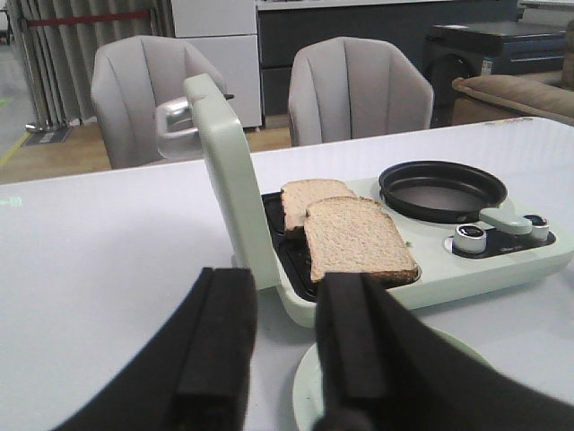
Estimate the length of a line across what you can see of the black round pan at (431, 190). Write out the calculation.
True span: about 16.5 cm
Edge pixels: (380, 192), (506, 192)
Span in pixels = 506 - 380 = 126 px
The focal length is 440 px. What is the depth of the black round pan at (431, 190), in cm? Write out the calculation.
Depth = focal length * true span / span in pixels = 440 * 16.5 / 126 = 57.6 cm
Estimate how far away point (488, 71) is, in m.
2.014
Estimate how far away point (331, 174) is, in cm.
83.7
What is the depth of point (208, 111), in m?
0.372
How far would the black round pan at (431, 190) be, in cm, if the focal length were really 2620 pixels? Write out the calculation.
Depth = focal length * true span / span in pixels = 2620 * 16.5 / 126 = 343.1 cm
